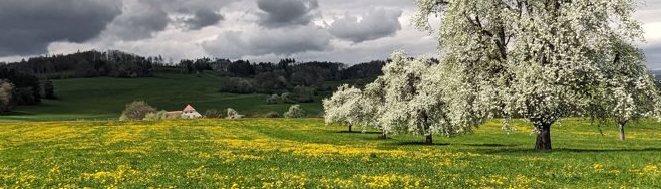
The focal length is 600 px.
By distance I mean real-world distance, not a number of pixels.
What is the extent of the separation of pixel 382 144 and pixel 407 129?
282cm

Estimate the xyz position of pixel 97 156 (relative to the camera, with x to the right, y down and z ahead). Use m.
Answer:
(-13.04, 3.46, 34.36)

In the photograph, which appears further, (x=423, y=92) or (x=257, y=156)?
(x=423, y=92)

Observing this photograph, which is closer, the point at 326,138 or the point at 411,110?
the point at 411,110

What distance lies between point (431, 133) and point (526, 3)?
1807 cm

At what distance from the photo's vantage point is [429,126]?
4934cm

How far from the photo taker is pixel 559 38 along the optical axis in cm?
3157

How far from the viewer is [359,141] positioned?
5916 cm

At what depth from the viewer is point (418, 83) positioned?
50.9 metres

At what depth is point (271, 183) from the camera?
20.3 metres

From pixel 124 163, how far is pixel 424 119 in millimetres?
26583

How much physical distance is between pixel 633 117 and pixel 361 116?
3497cm

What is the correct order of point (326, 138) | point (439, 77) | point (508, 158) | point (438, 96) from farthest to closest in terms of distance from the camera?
point (326, 138), point (438, 96), point (439, 77), point (508, 158)

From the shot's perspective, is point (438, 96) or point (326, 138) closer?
point (438, 96)

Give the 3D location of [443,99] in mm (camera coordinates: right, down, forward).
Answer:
(6969, 267, 36638)

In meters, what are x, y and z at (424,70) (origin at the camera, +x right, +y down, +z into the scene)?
(7.90, -1.97, 49.81)

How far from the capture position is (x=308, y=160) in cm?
2978

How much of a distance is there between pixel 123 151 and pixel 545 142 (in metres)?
26.2

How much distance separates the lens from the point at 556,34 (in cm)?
3243

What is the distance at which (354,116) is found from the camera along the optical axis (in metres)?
66.2

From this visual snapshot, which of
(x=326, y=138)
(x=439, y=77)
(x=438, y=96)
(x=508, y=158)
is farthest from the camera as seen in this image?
(x=326, y=138)

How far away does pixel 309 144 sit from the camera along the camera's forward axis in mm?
47373

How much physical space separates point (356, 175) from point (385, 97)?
36087 millimetres
